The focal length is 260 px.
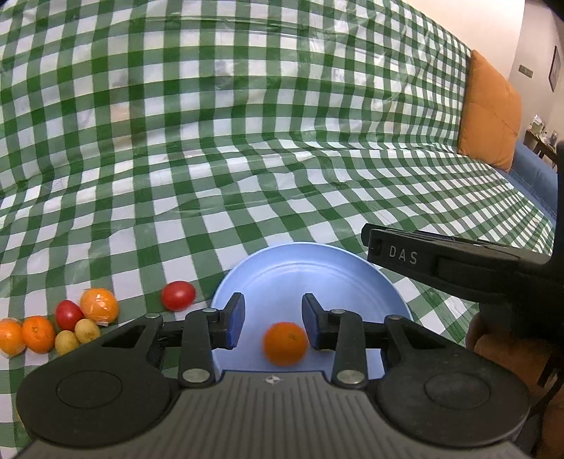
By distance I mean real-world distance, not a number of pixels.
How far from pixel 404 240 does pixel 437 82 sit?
800mm

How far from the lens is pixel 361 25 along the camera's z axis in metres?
0.418

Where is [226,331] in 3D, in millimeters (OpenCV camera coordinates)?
(-19, 37, 96)

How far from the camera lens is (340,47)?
42.9 centimetres

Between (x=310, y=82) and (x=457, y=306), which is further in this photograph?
(x=310, y=82)

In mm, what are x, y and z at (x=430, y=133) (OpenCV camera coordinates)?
(489, -321, 675)

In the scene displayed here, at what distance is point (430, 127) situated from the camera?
2.171 feet

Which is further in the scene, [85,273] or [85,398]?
[85,273]

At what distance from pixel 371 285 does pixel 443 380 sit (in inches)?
9.11

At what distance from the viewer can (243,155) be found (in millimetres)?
423

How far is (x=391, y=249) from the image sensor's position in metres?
0.128

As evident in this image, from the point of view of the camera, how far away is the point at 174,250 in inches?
10.91

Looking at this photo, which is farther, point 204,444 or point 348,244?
point 348,244

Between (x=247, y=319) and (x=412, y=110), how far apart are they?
2.226 feet

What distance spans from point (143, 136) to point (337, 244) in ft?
1.169

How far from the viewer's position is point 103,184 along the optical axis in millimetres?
328

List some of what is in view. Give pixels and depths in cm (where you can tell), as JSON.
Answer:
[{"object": "red tomato", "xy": [178, 295], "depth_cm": 22.2}, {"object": "blue plate", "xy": [310, 268], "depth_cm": 28.6}, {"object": "small orange", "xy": [284, 343], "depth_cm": 19.6}, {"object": "orange cushion", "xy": [490, 109]}]

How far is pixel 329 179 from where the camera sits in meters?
0.431
